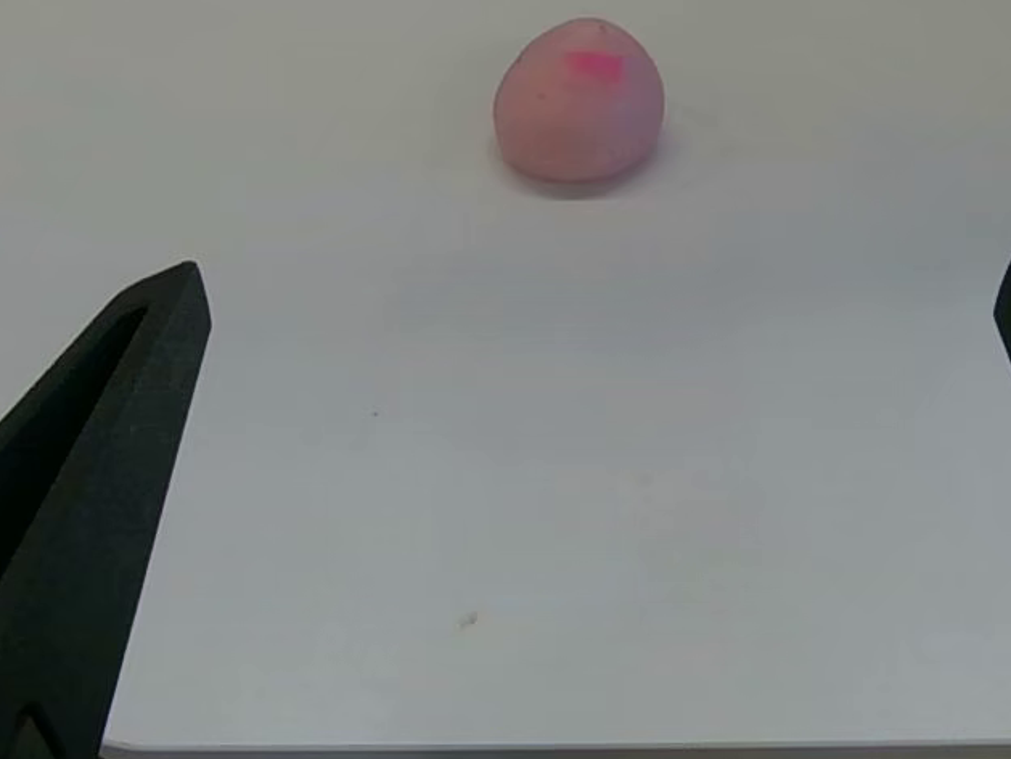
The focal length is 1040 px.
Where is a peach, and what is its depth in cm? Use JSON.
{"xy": [579, 100], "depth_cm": 36.0}
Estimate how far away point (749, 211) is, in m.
0.38
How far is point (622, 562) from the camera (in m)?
0.28
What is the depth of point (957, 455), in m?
0.30
